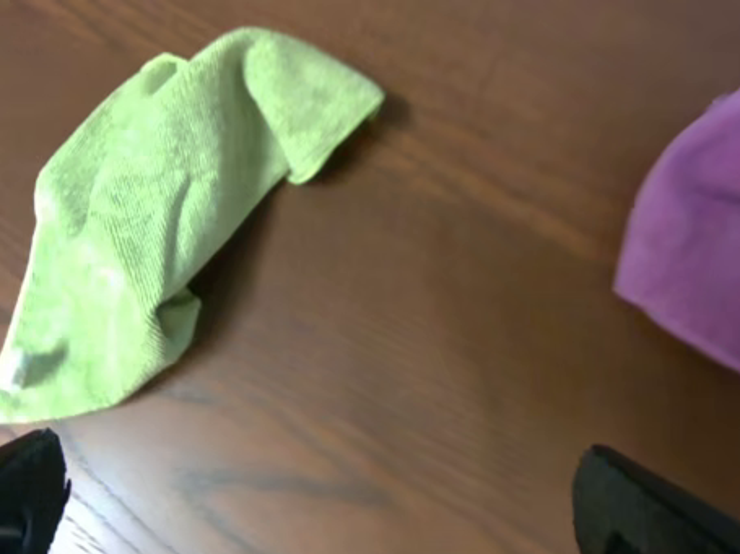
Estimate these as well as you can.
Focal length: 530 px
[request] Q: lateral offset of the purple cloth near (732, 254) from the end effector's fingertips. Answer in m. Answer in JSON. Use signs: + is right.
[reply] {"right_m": 0.216}
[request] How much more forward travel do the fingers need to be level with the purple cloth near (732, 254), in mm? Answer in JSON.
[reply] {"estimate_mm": 186}
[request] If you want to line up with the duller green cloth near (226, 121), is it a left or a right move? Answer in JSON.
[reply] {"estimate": "left"}
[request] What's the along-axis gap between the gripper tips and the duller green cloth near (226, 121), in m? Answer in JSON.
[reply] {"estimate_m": 0.232}
